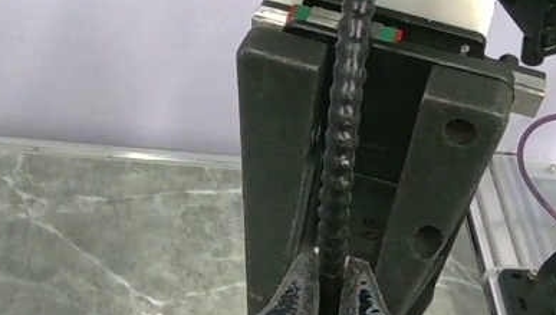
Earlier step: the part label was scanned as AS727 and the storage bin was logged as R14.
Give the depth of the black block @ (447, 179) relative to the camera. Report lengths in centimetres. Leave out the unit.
15.4
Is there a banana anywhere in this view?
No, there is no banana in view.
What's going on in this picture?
A dark, ridged rod runs down between two gripper fingertips at the bottom edge, in front of a black mechanical structure, with a grey marble-patterned surface and a pale wall behind.
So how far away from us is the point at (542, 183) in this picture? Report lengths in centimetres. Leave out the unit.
74.6
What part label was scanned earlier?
AS727
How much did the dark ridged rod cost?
Can't tell from the photo.
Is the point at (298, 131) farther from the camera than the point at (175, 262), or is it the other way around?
point at (175, 262)
